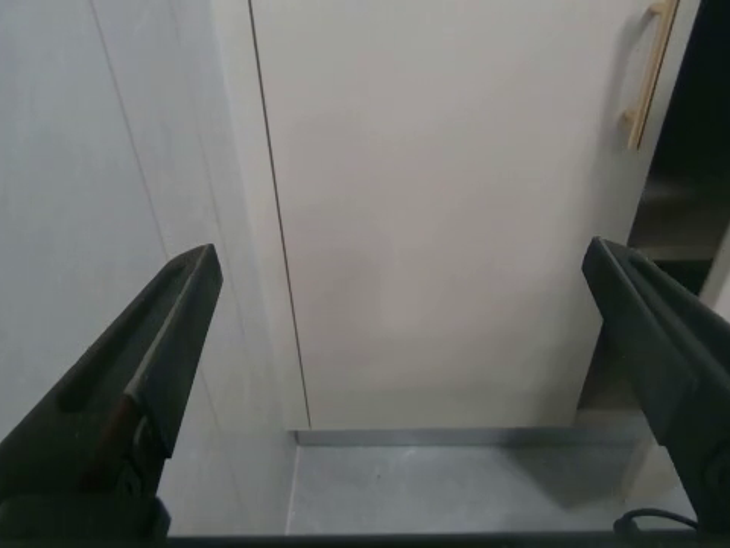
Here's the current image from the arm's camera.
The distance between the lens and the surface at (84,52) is 23.8 centimetres.
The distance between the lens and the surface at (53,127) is 21.9 centimetres.
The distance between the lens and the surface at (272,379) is 64.9 centimetres.
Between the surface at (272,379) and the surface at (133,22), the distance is 46.3 centimetres.
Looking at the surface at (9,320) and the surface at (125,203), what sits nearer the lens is the surface at (9,320).
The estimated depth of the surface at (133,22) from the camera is 28.1 centimetres.
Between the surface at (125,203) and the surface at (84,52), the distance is 7.8 centimetres.
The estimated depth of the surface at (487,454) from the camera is 82.1 centimetres.
